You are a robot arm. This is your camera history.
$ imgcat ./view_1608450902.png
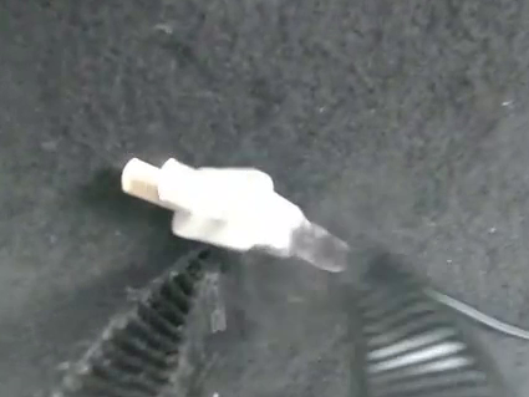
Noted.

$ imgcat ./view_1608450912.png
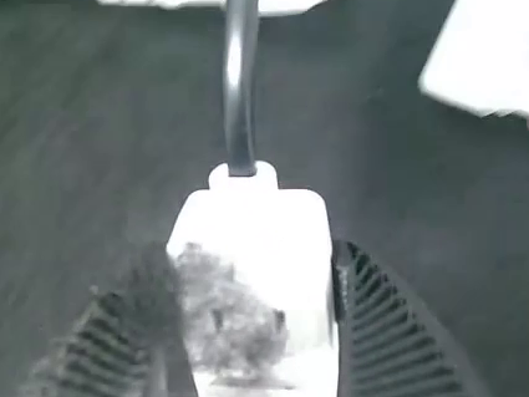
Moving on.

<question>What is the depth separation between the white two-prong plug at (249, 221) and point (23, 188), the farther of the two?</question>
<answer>7.4 cm</answer>
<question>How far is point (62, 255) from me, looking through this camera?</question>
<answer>19.7 cm</answer>
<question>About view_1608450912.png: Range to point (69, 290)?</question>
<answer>20.1 cm</answer>
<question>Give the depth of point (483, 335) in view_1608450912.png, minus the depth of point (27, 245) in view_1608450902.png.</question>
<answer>9.9 cm</answer>
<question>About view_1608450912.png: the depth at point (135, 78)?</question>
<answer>18.1 cm</answer>
